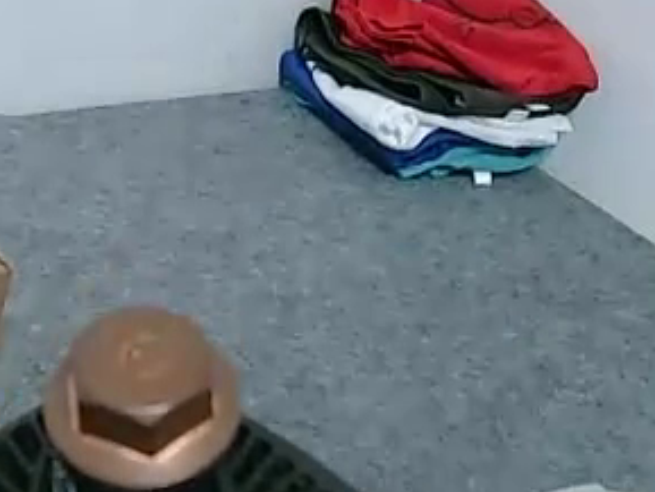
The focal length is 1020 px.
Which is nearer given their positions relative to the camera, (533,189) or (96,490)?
(96,490)

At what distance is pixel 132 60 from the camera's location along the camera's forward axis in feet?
2.211

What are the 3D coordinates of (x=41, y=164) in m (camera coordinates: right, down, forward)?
(-0.166, -0.048, 0.581)

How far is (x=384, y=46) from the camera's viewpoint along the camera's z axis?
0.735 m

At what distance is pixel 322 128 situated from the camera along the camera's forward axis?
0.749 metres

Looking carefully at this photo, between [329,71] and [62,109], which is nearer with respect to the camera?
[62,109]

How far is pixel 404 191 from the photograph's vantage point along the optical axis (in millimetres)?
704

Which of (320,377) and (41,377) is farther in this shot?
(320,377)

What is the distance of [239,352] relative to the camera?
0.492 meters

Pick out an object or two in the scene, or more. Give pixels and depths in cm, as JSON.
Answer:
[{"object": "copper bolt", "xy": [139, 393], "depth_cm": 10.9}]

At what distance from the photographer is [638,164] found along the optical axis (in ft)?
2.485

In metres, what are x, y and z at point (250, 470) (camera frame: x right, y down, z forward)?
(-0.008, 0.025, 0.112)

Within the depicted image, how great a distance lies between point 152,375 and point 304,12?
0.678 meters

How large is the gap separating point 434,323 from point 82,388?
47.4 cm

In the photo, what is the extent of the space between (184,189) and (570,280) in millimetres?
250

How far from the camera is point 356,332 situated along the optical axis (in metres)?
0.542

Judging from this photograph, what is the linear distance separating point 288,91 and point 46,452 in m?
0.686

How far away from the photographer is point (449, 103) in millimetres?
706
